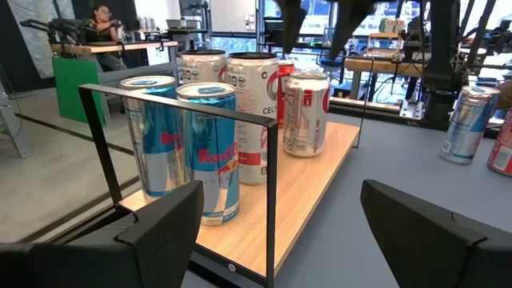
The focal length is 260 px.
<question>find the forward offset of the slim blue can at <209, 129> from the fingertips along the tool axis
Give it in centimeters. Return JSON.</question>
<answer>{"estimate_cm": 11.4}</answer>
<question>how far forward must the claw go to be level with the white can at <251, 75>
Give it in centimeters. Return JSON.</question>
<answer>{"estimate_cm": 18.2}</answer>
<question>image from the wrist: is it up or down to get on the white can at <251, 75>
Return JSON.</question>
<answer>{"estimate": "up"}</answer>
<question>Could you work out how far sideways the hand needs to shift to line up with the white can at <251, 75>? Give it in centimeters. Return JSON. Count right as positive.</question>
<answer>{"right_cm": -1.8}</answer>
<question>How far are the gripper fingertips from the Diet Coke can at <306, 97>? Give it in centimeters. Return JSON.</question>
<answer>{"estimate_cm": 26.9}</answer>
